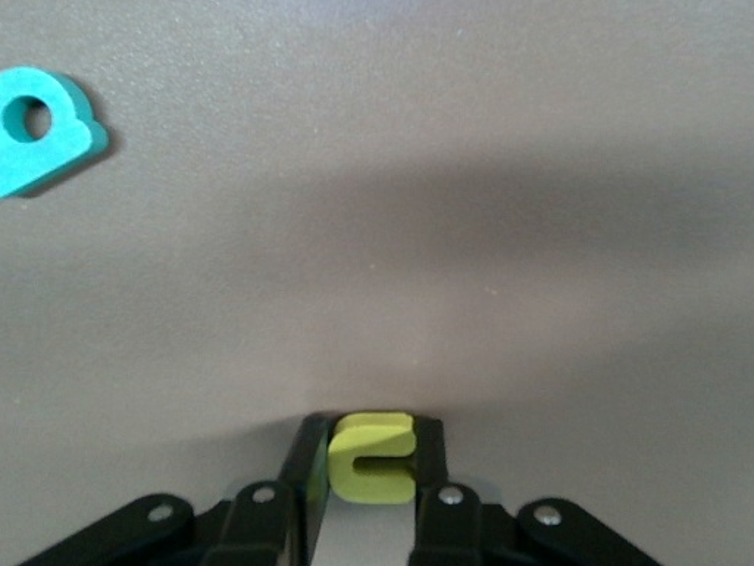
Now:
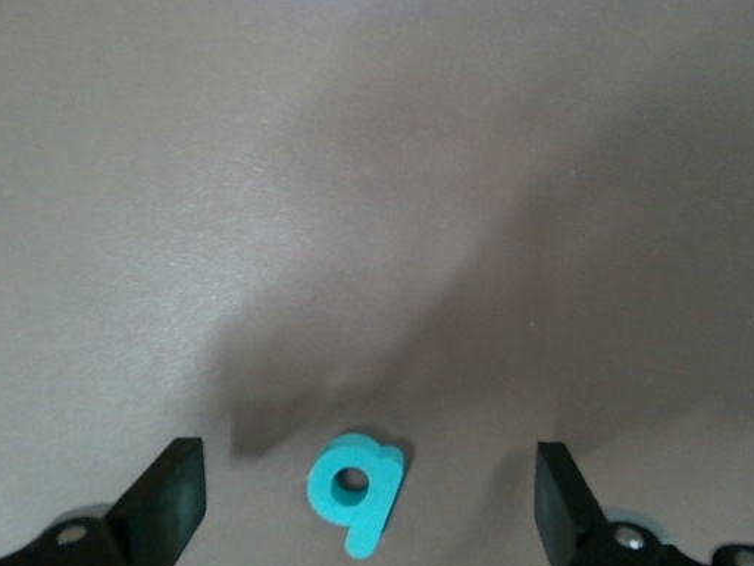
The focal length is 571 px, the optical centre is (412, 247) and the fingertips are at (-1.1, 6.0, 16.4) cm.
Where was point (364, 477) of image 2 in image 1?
[48, 125]
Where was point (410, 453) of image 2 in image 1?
[116, 144]
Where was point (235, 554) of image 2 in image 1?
out of view
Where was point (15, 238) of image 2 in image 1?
out of view
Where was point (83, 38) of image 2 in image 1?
out of view
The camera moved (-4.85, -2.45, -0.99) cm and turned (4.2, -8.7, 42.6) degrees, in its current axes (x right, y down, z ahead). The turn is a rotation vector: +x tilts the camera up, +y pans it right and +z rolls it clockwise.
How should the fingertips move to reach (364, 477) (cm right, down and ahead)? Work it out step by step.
Match in image 1: (48, 125)
Lens distortion: small
With the camera's turn undone = (48, 125) rotated by (-4.2, 8.7, -42.6) degrees = (179, 399)
Shift in x = 179 - 364 = -185 px
Pixels from centre = 179 - 412 = -233 px
Depth = (focal length * move right - pixels from centre * move ahead) / shift = (571 * (-4.85) - (-233) * (-0.99)) / (-185) = (-2769.35 - 230.67) / (-185) = -3000.02 / (-185) = 16.2 cm
Right of the camera = (x - centre x) * depth / focal length = (364 - 412) * 16.2 / 571 = -1.4 cm
Down from the camera = (y - centre y) * depth / focal length = (477 - 247) * 16.2 / 571 = 6.5 cm
From the fingertips = (right, down, depth) - fingertips = (-1.4, 6.5, 16.2) - (-1.1, 6.0, 16.4) = (-0.3, 0.5, -0.2) cm
If I closed now, would that point be between the fingertips? yes
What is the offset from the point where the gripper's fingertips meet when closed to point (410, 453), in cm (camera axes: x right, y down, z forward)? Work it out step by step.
Match in image 1: (116, 144)
Lens distortion: small
With the camera's turn undone = (116, 144) rotated by (-4.2, 8.7, -42.6) degrees = (233, 371)
Shift in x = 233 - 410 = -177 px
Pixels from centre = 233 - 412 = -179 px
Depth = (focal length * move right - pixels from centre * move ahead) / shift = (571 * (-4.85) - (-179) * (-0.99)) / (-177) = (-2769.35 - 177.21) / (-177) = -2946.56 / (-177) = 16.6 cm
Right of the camera = (x - centre x) * depth / focal length = (410 - 412) * 16.6 / 571 = -0.1 cm
Down from the camera = (y - centre y) * depth / focal length = (453 - 247) * 16.6 / 571 = 6.0 cm
From the fingertips = (right, down, depth) - fingertips = (-0.1, 6.0, 16.6) - (-1.1, 6.0, 16.4) = (1.0, 0.0, 0.2) cm
If I closed now, would that point be between the fingertips? yes
